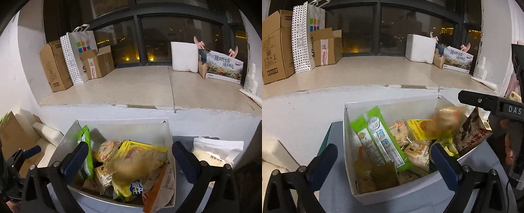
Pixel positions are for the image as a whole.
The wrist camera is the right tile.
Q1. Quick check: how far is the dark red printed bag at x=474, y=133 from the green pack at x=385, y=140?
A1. Straight line: 0.185 meters.

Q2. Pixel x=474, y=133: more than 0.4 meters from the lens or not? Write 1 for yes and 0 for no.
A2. 0

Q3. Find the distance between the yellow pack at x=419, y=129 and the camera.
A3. 0.280 meters, roughly.

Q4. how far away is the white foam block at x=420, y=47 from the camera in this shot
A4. It's roughly 0.628 meters from the lens.

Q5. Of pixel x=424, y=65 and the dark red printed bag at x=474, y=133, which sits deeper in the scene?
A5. That would be pixel x=424, y=65.

